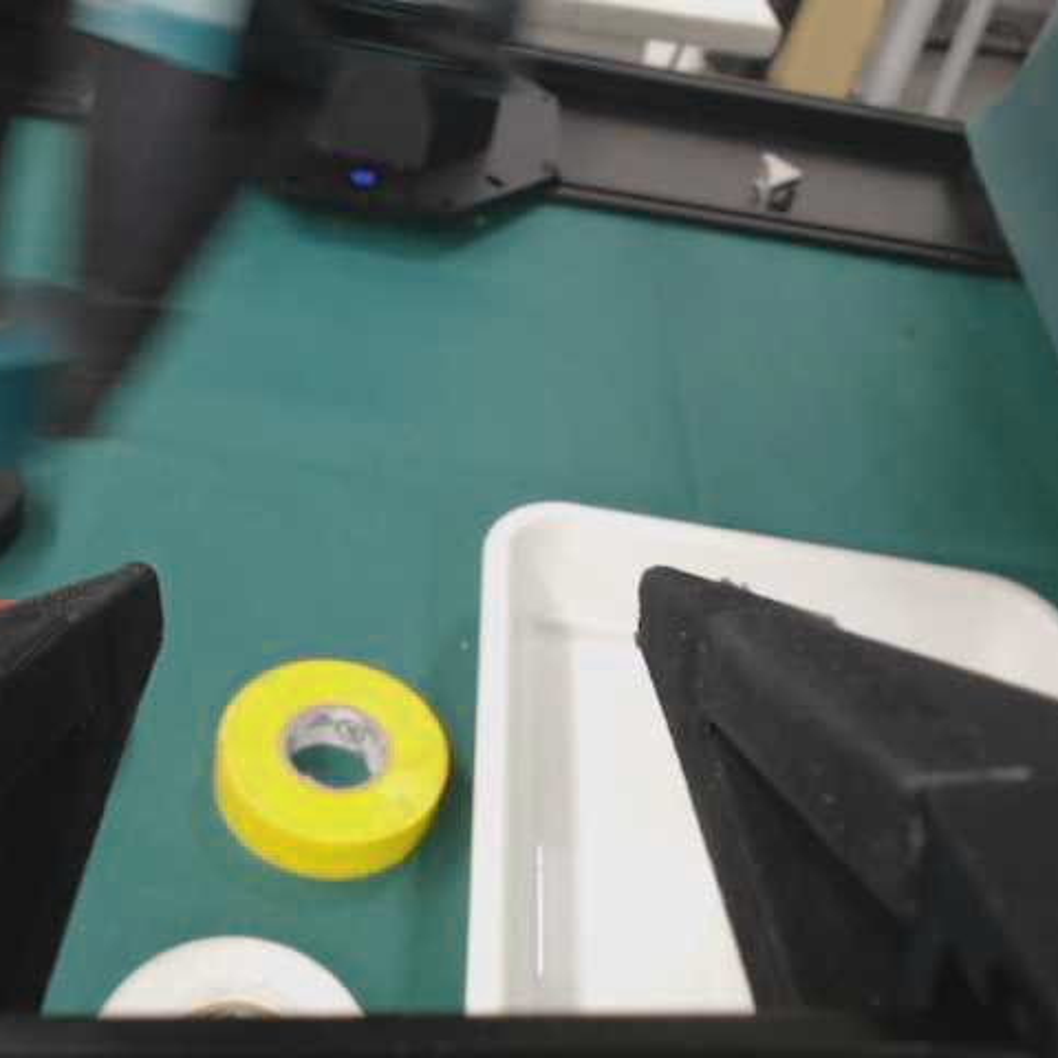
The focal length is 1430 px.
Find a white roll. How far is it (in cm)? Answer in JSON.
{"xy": [230, 979], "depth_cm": 38.2}
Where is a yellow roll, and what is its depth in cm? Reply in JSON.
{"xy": [331, 763], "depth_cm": 46.2}
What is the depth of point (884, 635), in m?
0.531
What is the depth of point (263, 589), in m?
0.516
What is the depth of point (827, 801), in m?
0.102
